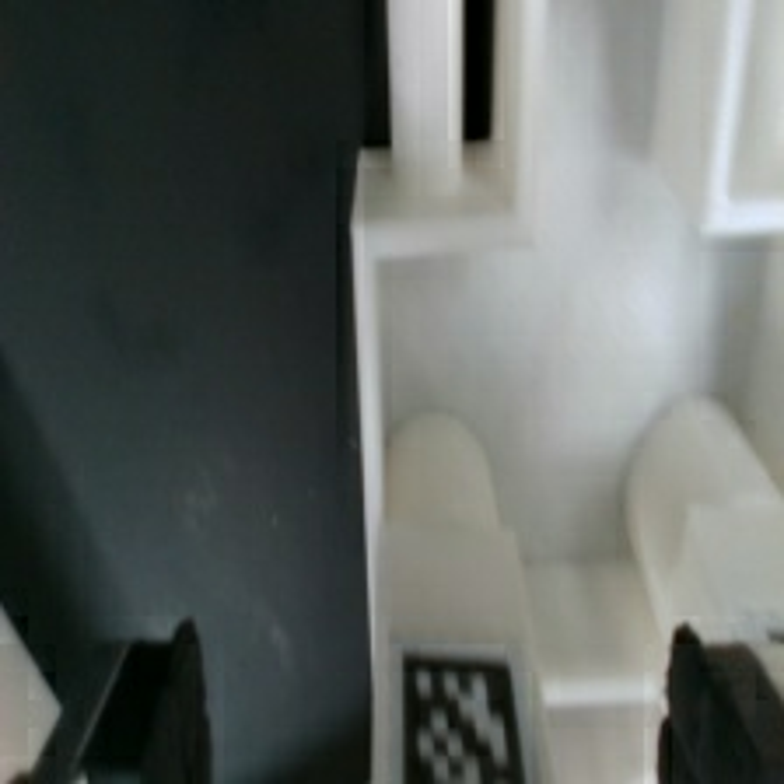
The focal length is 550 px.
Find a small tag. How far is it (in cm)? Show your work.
Location: (456, 719)
Opposite edges: (404, 717), (516, 717)
Span in pixels = 516 − 404 = 112 px
True span ≈ 2.0 cm
Distance from the camera = focal length × true span ÷ span in pixels = 550 × 2.0 ÷ 112 = 9.8 cm
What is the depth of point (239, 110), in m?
0.13
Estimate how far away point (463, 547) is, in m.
0.12
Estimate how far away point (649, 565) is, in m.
0.14
